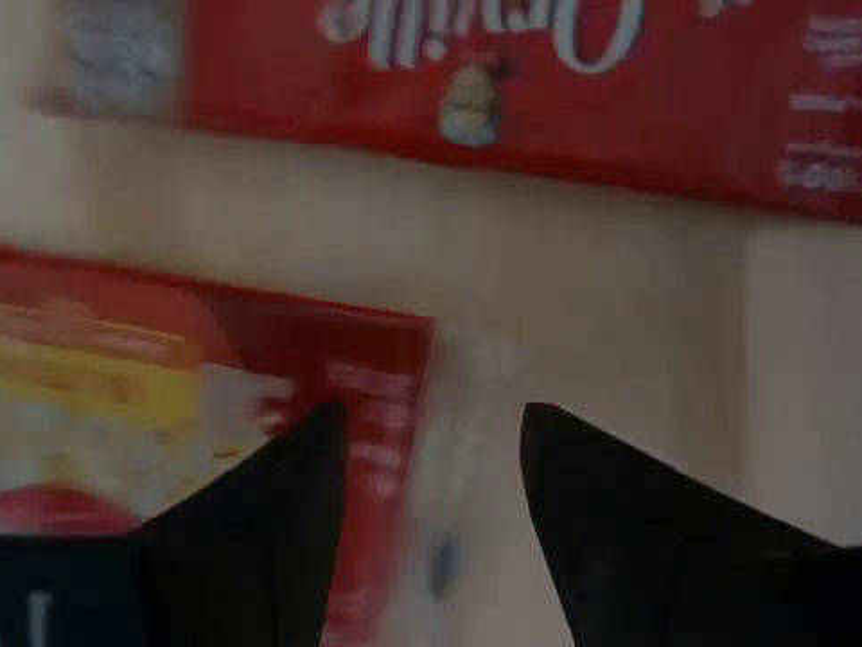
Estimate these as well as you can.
Which vertical way does the arm shift, in its camera's picture, to aim straight at the red bag at [747, 101]?
(A) down (B) up
Answer:
B
side-to-side offset of the red bag at [747, 101] from fingertips
(A) left: 2.1 inches (B) right: 2.1 inches
Answer:
B
How far forward of the tool tip is the red bag at [747, 101], along the tool axis (inches)?
Answer:
0.6 inches.
